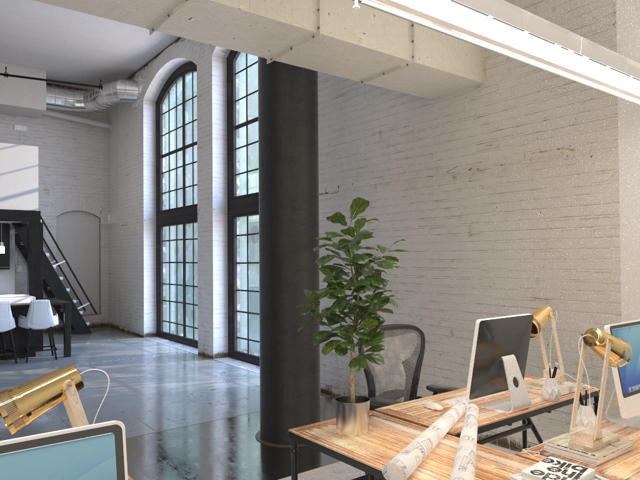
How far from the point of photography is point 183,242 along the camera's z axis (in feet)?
33.4

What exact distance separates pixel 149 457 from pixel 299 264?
1926mm

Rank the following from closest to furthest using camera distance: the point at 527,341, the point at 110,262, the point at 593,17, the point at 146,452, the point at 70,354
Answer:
the point at 527,341 < the point at 593,17 < the point at 146,452 < the point at 70,354 < the point at 110,262

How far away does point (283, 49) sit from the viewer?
3852 millimetres

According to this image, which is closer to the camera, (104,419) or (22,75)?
(104,419)

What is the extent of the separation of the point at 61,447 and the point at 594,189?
12.5 feet

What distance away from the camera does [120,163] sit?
1215 centimetres

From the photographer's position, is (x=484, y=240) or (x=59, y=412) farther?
(x=59, y=412)

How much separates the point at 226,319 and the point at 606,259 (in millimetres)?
6076

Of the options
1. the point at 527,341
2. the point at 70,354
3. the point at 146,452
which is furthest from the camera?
the point at 70,354

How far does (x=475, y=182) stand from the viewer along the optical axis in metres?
4.71

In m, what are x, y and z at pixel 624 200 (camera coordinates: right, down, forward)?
(2.06, -0.33, 3.75)

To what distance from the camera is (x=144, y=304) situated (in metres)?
11.0

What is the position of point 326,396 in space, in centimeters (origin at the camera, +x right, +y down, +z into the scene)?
(7, 165, 620)

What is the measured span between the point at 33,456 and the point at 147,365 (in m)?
7.38

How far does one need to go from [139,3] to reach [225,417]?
3788 mm

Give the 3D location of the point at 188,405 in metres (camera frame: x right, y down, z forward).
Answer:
(-1.39, 1.66, 5.85)

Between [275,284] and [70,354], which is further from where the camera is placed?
[70,354]

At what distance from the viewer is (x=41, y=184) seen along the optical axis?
473 inches

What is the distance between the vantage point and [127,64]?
36.1ft

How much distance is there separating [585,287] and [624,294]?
0.27m

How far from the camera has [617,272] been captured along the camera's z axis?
3788 millimetres

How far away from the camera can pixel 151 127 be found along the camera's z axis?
1115cm
